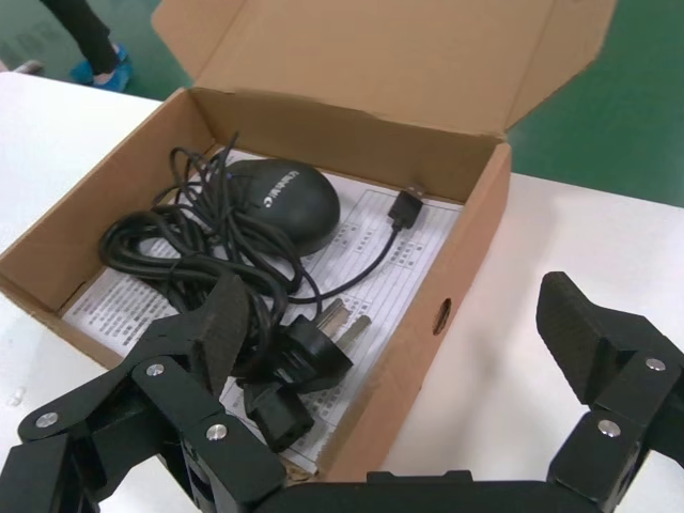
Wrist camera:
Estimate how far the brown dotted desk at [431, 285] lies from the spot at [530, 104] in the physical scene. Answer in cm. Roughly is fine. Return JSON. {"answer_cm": null}
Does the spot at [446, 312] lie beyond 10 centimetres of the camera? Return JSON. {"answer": true}
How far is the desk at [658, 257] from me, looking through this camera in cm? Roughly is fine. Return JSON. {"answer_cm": 21}
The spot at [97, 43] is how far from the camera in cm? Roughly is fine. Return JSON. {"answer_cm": 181}
